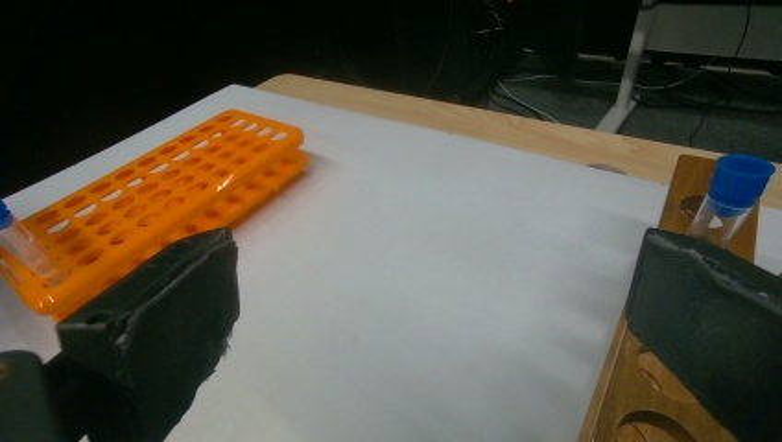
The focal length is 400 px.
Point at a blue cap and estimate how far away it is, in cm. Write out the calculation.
Location: (746, 170)
Edge pixels: (733, 206), (749, 155)
Span in pixels = sqrt((749 - 733)^2 + (206 - 155)^2) = 53 px
Actual span ≈ 2.0 cm
Distance = focal length * actual span / span in pixels = 400 * 2.0 / 53 = 15.1 cm
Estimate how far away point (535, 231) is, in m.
0.30
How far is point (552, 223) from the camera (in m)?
0.31
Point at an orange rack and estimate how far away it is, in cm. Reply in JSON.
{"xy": [185, 190], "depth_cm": 33.1}
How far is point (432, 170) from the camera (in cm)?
38.3
